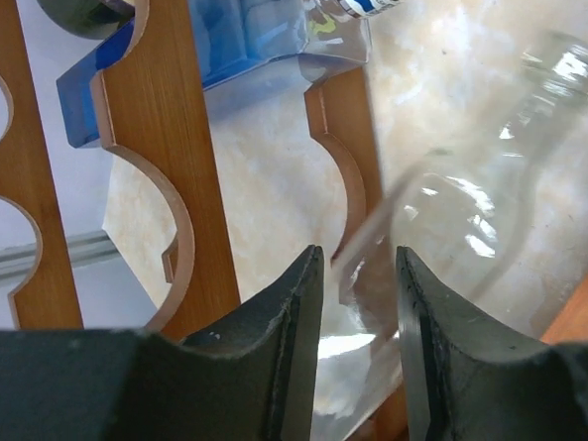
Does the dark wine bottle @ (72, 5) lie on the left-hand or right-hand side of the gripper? left
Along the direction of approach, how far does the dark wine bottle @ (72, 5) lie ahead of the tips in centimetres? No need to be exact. 25 centimetres
